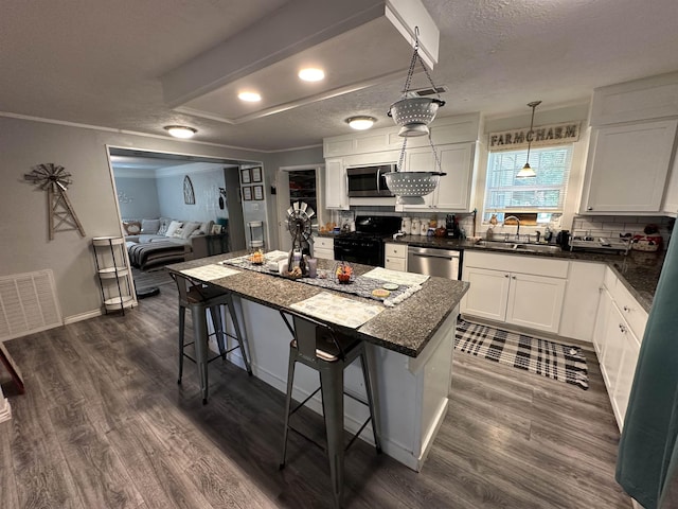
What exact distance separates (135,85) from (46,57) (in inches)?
21.1

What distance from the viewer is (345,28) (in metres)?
1.27

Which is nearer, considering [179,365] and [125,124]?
[179,365]

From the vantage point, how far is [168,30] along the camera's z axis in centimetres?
155

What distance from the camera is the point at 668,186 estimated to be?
229cm

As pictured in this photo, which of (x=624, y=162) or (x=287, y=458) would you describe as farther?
(x=624, y=162)

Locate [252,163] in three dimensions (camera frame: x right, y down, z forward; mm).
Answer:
(-1733, -1818, 5602)

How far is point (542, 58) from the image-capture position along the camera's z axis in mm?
1896

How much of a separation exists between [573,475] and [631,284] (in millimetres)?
1184

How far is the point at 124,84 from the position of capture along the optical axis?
2.22 m

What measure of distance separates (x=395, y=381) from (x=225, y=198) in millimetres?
6335

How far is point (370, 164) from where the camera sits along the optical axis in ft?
12.9

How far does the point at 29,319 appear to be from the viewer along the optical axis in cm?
320

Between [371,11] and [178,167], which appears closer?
[371,11]

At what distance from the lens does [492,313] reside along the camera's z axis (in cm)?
306

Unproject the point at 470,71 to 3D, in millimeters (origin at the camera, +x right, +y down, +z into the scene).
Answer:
(987, -1367, 2088)

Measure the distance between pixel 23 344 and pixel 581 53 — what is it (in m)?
5.60

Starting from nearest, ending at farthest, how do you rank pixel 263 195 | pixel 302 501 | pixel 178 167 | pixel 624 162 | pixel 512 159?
pixel 302 501 → pixel 624 162 → pixel 512 159 → pixel 263 195 → pixel 178 167

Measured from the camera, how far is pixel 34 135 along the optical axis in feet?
10.1

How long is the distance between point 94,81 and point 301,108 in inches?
65.4

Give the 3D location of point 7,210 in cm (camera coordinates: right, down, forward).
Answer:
(-355, -47, 299)

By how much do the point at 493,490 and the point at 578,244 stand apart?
248 cm

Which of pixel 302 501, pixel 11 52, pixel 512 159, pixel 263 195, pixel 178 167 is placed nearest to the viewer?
pixel 302 501
